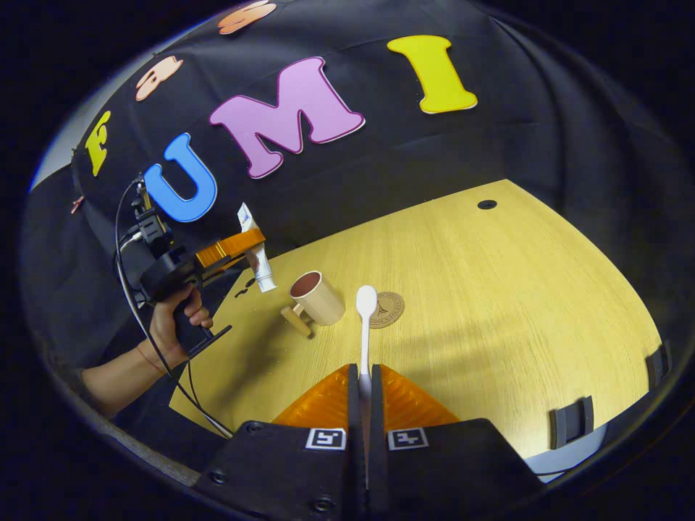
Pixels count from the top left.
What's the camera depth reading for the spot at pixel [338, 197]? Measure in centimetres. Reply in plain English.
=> It's roughly 67.7 cm from the lens.
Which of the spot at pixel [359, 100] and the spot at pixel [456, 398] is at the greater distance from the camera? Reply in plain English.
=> The spot at pixel [359, 100] is the farther one.
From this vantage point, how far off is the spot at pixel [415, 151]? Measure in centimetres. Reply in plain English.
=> Depth: 56.1 cm.
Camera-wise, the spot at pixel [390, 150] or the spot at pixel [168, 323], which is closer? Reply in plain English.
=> The spot at pixel [168, 323], it seems.
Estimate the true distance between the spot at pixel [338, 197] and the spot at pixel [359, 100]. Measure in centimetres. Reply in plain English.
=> I'd say 33.1 cm.
